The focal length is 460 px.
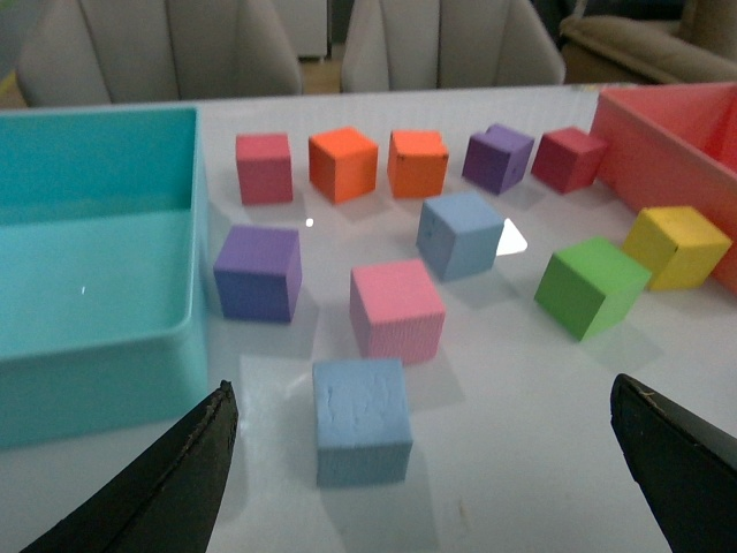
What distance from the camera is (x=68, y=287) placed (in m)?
0.42

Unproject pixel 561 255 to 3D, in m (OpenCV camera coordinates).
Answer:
(0.168, -0.024, 0.398)

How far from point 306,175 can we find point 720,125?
0.59 meters

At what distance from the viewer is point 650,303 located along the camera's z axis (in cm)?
44.7

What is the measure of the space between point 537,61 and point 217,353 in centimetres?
90.2

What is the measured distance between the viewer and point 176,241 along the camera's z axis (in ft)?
1.55

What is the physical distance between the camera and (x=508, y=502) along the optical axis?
299mm

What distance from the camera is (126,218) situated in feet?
1.62

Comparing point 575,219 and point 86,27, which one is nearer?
point 575,219

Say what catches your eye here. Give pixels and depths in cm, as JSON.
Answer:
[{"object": "blue block", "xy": [460, 234], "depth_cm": 41.2}]

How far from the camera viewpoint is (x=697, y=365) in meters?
0.39

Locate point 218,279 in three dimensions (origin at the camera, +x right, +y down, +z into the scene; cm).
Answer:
(-11.9, -0.3, 36.4)

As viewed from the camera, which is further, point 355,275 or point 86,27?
point 86,27

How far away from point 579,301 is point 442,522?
0.22 metres

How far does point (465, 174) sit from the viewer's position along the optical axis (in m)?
0.59

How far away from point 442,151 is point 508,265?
15.2 cm

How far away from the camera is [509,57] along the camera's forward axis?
977mm

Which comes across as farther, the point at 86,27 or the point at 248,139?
the point at 86,27
